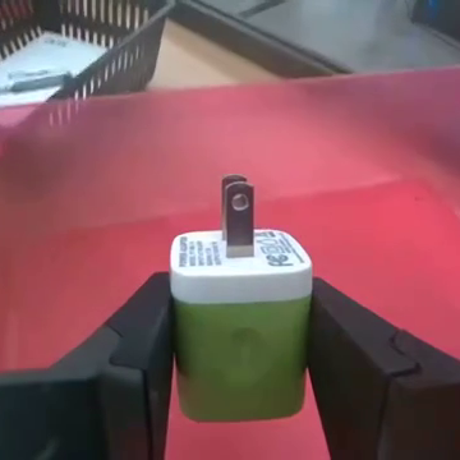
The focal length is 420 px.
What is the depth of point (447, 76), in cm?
20.5
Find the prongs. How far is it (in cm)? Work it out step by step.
Position in the image: (238, 214)
Endpoints: (238, 175), (238, 257)
Apparent span = 257 - 175 = 82 px
Physical span: about 1.9 cm
Distance = focal length * physical span / apparent span = 420 * 1.9 / 82 = 9.7 cm
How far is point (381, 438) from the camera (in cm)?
6.3
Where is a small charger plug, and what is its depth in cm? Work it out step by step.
Position in the image: (239, 321)
Endpoints: (241, 180), (241, 421)
Apparent span = 421 - 180 = 241 px
Physical span: about 5.6 cm
Distance = focal length * physical span / apparent span = 420 * 5.6 / 241 = 9.8 cm
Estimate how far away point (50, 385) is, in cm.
3.6
